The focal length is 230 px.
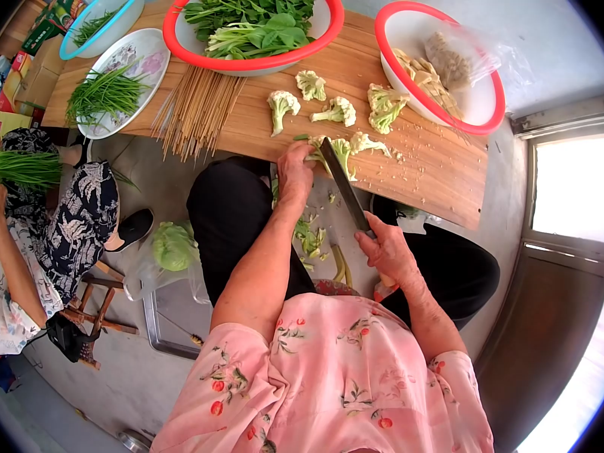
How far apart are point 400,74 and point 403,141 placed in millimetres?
162

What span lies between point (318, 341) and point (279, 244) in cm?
14.8

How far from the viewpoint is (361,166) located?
46.2 cm

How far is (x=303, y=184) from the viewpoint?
371mm

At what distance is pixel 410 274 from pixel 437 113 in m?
0.296

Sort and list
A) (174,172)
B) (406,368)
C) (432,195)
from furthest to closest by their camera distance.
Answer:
(174,172) → (432,195) → (406,368)

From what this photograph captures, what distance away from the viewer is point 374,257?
33.9cm

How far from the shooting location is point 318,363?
0.701 feet

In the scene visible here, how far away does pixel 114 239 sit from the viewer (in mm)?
602

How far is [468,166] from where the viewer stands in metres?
0.478

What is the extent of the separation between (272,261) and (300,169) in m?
0.158

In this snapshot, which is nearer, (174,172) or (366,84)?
(366,84)

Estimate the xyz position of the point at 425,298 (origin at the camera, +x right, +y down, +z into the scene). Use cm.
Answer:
(18.6, 10.7, 30.2)

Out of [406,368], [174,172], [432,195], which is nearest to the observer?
[406,368]

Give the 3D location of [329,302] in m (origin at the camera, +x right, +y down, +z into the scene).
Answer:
(0.041, 0.111, 0.323)

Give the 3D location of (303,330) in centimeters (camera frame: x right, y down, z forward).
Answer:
(0.3, 13.0, 27.0)

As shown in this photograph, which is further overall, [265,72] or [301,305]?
[265,72]

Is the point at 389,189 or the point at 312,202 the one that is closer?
the point at 389,189

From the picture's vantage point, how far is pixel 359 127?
45.1cm

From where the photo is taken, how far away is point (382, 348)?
0.246 metres

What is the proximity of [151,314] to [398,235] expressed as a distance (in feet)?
3.118

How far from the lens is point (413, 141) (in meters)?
0.463

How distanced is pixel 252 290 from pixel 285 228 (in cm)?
10.7
